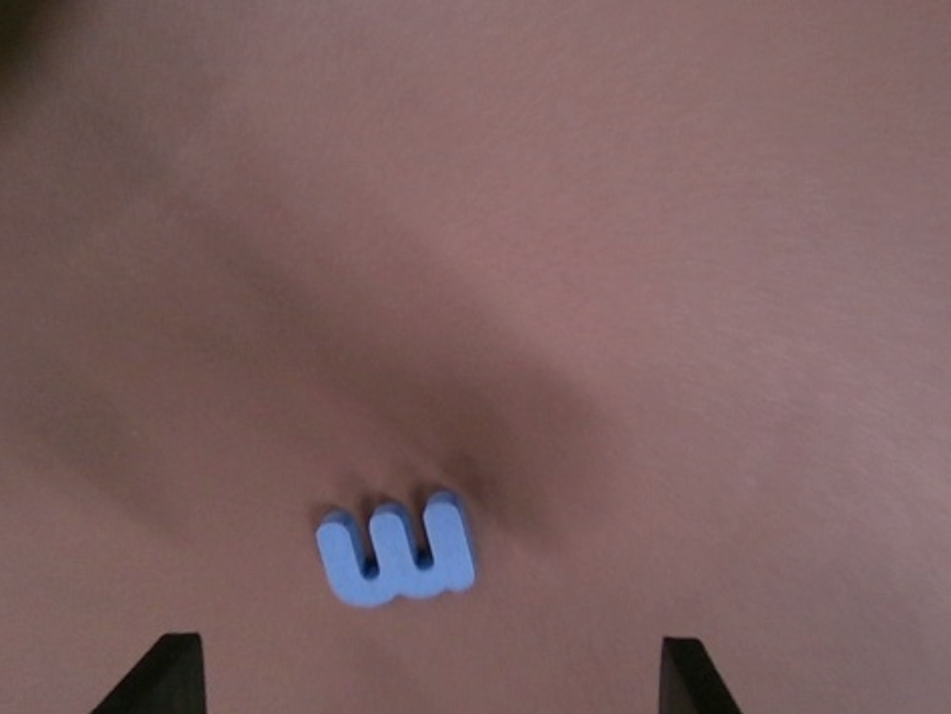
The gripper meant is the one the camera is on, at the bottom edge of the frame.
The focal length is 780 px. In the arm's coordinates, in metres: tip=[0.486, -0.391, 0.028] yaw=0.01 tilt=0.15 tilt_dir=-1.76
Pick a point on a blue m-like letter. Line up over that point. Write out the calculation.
Blue m-like letter: pixel (405, 570)
Where the gripper would land: (445, 593)
Gap right in the picture ≈ -0.009 m
Gap up in the picture ≈ 0.010 m
Picture right, in the arm's axes = (cos(yaw), sin(yaw)) = (cos(0.01), sin(0.01)) = (1.000, 0.010)
Picture up, in the arm's axes = (-sin(yaw), cos(yaw)) = (-0.010, 1.000)
Move = gap right × picture right + gap up × picture up = -0.009 × (1.000, 0.010) + 0.010 × (-0.010, 1.000) = (-0.009, 0.010) m
New position = tip + move = (0.486, -0.391) + (-0.009, 0.010) = (0.477, -0.381) m
Length of the move = √((-0.009)² + 0.010²) = 0.013 m
Lined up before the move (within 0.02 m)? 0.013 < 0.02, so yes
